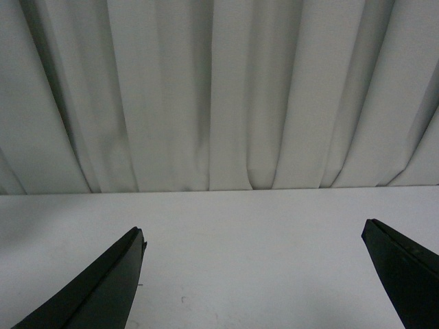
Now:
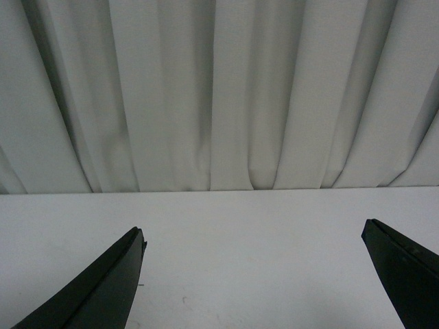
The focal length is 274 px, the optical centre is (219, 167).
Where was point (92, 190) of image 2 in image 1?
[91, 191]
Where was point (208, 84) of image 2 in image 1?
[207, 84]
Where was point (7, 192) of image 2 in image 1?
[7, 193]
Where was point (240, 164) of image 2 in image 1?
[239, 164]
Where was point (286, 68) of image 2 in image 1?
[284, 68]
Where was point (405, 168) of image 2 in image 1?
[403, 168]
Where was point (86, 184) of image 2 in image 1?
[86, 184]
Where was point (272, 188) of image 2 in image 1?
[271, 187]
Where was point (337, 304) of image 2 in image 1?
[336, 303]
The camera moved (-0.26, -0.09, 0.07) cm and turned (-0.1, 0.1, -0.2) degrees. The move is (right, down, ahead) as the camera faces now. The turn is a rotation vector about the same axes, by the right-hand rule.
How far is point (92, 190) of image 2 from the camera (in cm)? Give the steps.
In image 1: (91, 191)
Lens distortion: small
Corrected for the turn = (91, 191) rotated by (0.1, -0.1, 0.2) degrees = (90, 190)
Shift in x = 90 - 92 = -2 px, too small to triangulate
Estimated depth: about 55.2 cm
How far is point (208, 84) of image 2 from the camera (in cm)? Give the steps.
In image 1: (207, 84)
Lens distortion: small
Corrected for the turn = (207, 84) rotated by (0.1, -0.1, 0.2) degrees = (207, 83)
Shift in x = 207 - 208 = -1 px, too small to triangulate
Estimated depth: about 42.6 cm
